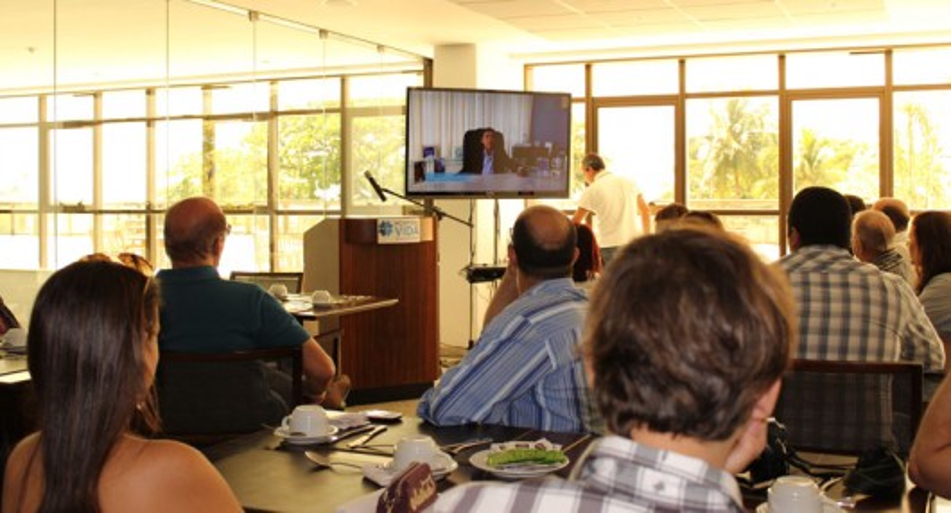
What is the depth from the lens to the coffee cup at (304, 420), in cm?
264.8
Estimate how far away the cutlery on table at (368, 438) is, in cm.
264.8
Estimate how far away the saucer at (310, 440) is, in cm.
260.2
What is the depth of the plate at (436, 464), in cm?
226.8
